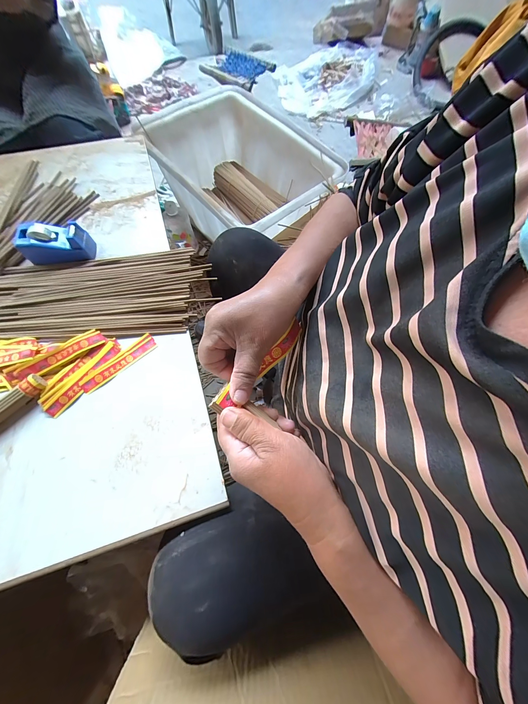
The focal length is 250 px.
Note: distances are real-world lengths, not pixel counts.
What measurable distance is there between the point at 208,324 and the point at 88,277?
13.61 inches

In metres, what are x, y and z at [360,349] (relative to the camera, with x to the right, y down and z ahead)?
(0.076, -0.002, 0.197)

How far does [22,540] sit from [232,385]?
344mm

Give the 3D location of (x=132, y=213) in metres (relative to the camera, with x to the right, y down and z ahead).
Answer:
(-0.263, -0.276, 0.500)

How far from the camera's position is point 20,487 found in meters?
0.32

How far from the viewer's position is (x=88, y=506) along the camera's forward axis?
31.6 cm

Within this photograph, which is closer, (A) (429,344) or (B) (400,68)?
(A) (429,344)

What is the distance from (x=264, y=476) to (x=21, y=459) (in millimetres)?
365

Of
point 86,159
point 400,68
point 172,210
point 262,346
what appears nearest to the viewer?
point 262,346

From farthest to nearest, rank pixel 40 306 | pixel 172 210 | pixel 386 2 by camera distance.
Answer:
pixel 386 2 > pixel 172 210 > pixel 40 306

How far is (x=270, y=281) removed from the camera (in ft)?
0.74

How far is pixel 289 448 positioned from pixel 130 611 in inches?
25.49

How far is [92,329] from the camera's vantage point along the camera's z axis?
393mm

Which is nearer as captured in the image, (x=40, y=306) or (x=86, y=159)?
(x=40, y=306)

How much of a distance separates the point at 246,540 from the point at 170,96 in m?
2.01

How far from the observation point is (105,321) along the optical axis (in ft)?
1.31

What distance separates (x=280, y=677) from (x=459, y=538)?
0.35 metres

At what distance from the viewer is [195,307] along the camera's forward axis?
0.42 m

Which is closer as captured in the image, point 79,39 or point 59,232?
point 59,232

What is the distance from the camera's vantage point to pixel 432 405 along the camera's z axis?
0.14 m

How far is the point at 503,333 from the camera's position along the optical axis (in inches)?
4.89

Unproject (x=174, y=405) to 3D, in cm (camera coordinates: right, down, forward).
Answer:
(-12.9, 7.7, 36.3)

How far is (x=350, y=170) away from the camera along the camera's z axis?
0.73 m
